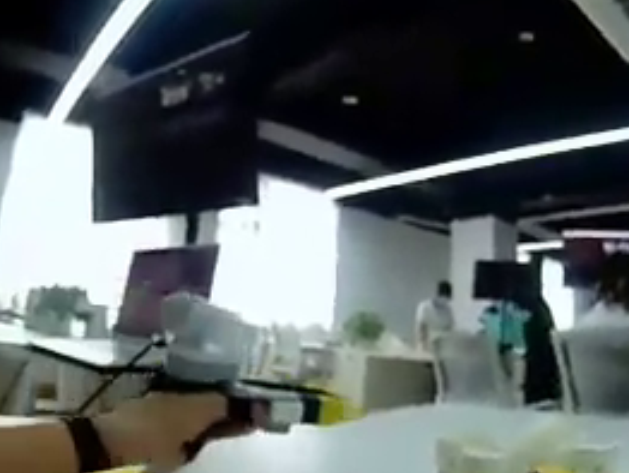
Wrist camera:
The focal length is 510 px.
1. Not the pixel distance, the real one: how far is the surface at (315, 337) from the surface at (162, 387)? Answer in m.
Estimated: 5.12 meters.
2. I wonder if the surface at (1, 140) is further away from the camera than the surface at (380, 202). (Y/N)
N.
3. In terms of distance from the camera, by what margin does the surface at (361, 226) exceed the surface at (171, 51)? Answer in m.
The surface at (361, 226) is 2.73 meters farther back.
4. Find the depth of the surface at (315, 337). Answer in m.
About 5.44 meters from the camera.
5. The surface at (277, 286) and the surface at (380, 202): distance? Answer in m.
Straight line: 1.66 meters.
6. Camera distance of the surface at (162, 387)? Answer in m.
0.42 meters or so.
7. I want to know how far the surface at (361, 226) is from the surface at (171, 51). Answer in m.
Straight line: 3.45 meters.
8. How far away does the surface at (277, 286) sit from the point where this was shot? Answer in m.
5.75 meters from the camera.
